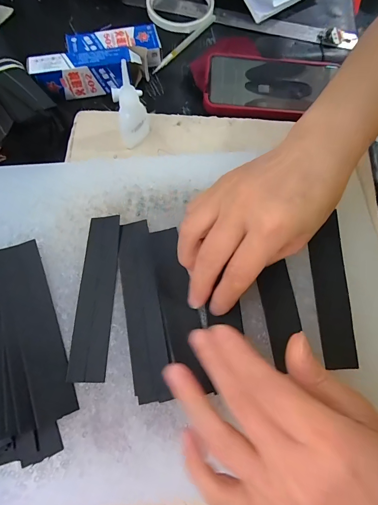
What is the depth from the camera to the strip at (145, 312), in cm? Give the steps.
Edges: (133, 223), (155, 402)
Actual span across the line of sight ≈ 13.5 cm
Span in the image = √((155 − 133)² + (402 − 223)²) = 180 px
Focal length ≈ 300 px
Depth = focal length × actual span / span in the image = 300 × 13.5 / 180 = 22.5 cm
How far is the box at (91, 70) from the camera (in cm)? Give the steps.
Edges: (28, 73), (142, 62)
Actual span across the line of sight ≈ 12.5 cm
Span in the image = √((142 − 28)² + (73 − 62)²) = 115 px
Depth = focal length × actual span / span in the image = 300 × 12.5 / 115 = 32.6 cm
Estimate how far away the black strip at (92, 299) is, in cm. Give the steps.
Edges: (104, 217), (85, 382)
Actual span across the line of sight ≈ 12.6 cm
Span in the image = √((104 − 85)² + (382 − 217)²) = 166 px
Depth = focal length × actual span / span in the image = 300 × 12.6 / 166 = 22.8 cm
